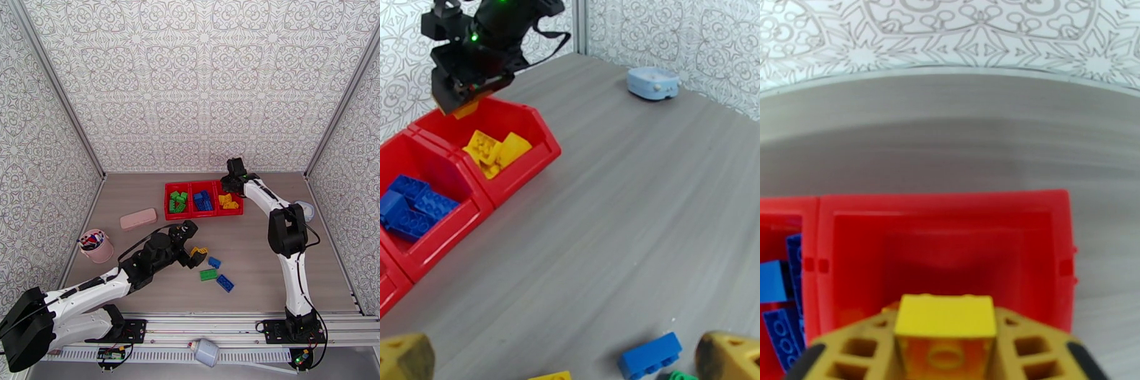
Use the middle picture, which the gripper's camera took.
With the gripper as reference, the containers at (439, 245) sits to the left.
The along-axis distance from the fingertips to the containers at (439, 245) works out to 18 centimetres.
